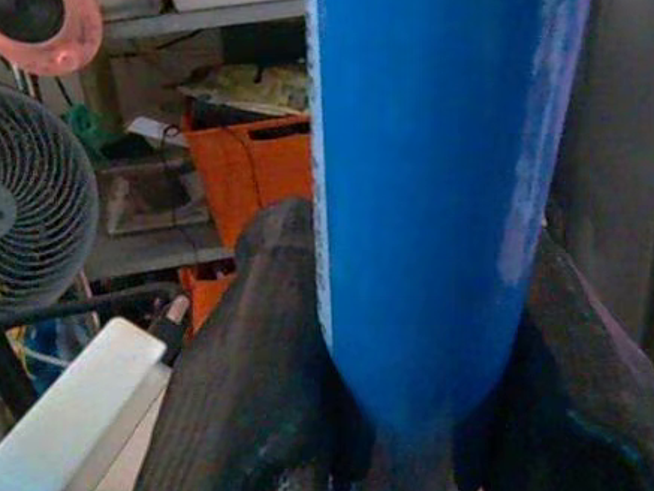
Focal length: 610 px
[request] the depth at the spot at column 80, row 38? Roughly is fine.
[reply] I'd say 74 cm.
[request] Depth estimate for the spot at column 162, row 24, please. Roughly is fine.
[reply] Estimated at 78 cm.
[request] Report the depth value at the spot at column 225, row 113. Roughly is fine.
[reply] About 90 cm from the camera.
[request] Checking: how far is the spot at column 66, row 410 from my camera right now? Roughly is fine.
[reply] The camera is 11 cm from the spot at column 66, row 410.
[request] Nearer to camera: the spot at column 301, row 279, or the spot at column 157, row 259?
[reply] The spot at column 301, row 279 is closer to the camera.
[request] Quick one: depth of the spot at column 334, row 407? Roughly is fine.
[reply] It's roughly 6 cm from the lens.
